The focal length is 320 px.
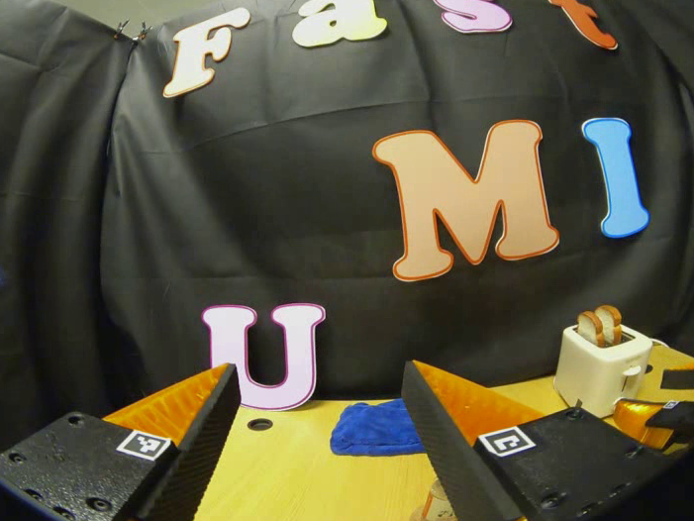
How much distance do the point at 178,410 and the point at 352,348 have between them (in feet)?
1.84

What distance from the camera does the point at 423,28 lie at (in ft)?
1.84

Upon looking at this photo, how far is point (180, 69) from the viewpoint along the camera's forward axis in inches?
27.69

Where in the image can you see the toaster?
(603,362)

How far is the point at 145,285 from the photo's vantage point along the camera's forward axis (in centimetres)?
67.8

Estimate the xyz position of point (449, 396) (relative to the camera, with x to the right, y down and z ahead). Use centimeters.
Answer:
(4.3, 6.4, 11.5)

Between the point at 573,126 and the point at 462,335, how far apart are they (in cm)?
57.0

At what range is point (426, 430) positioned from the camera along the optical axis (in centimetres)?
11.1

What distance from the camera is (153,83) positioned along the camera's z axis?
2.340ft

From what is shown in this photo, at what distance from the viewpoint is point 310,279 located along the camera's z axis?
62.7 cm

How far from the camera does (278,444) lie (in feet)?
1.60

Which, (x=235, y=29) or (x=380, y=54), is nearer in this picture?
(x=380, y=54)

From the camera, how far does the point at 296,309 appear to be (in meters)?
0.64

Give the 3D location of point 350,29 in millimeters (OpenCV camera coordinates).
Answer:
(26, -658, 599)

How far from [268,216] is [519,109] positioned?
603mm

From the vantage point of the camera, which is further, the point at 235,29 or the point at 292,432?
the point at 235,29

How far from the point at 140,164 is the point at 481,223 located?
0.84 m
